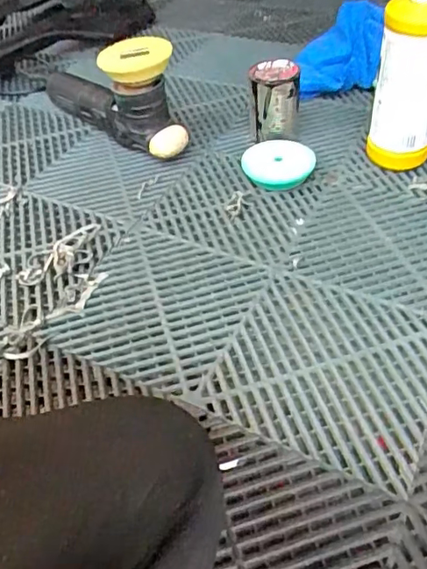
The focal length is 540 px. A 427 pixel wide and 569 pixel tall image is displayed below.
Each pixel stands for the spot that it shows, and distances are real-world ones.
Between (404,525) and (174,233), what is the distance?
1.368 ft

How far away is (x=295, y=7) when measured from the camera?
1275 mm

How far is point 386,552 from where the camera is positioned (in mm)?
412

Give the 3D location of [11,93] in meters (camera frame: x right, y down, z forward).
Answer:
(-0.368, -0.349, 0.983)

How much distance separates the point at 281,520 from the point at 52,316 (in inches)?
12.46

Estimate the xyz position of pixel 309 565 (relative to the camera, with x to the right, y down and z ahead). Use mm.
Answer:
(72, 209, 411)

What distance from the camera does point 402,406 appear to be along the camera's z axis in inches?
19.62

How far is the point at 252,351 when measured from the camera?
55.7cm

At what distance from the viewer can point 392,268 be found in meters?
0.61

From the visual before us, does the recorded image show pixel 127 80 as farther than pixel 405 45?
Yes

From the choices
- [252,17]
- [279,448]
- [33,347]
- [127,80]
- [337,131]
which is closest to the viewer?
[279,448]

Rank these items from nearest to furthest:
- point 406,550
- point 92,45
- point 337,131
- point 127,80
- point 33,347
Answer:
point 406,550 < point 33,347 < point 127,80 < point 337,131 < point 92,45

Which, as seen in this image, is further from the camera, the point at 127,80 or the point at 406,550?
the point at 127,80

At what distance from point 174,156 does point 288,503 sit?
528 mm

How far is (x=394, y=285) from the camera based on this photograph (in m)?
0.59

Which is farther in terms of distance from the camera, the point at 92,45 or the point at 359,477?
the point at 92,45

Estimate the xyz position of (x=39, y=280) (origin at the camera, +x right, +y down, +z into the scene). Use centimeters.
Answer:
(-20.4, -0.5, 63.7)

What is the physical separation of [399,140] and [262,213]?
211 mm

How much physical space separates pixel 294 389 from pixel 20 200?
0.47 m

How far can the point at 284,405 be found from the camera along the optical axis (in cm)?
50.7

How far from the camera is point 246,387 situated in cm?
52.0

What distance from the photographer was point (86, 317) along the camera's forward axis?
0.59 m

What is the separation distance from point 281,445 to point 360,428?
74mm
